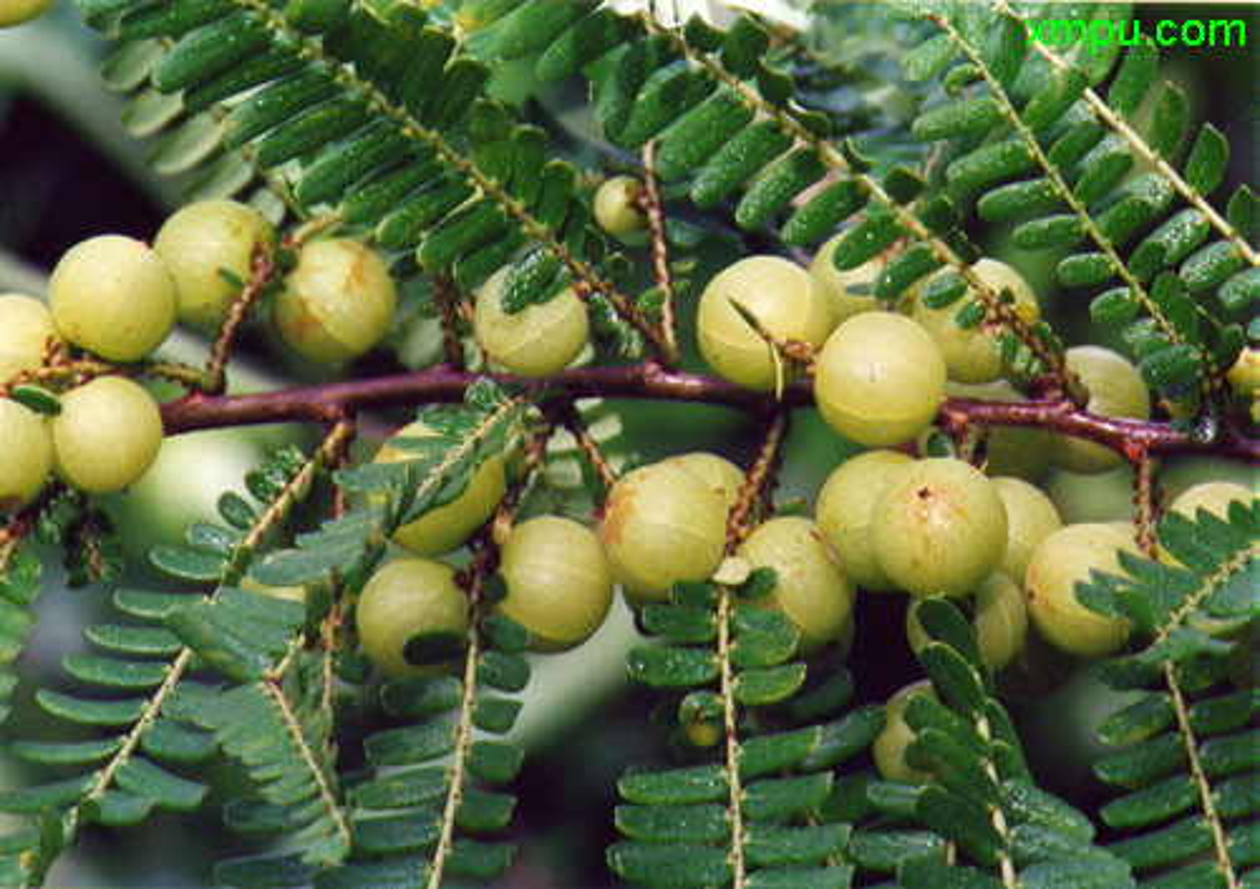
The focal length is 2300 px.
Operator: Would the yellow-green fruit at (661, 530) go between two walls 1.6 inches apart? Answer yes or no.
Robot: Yes
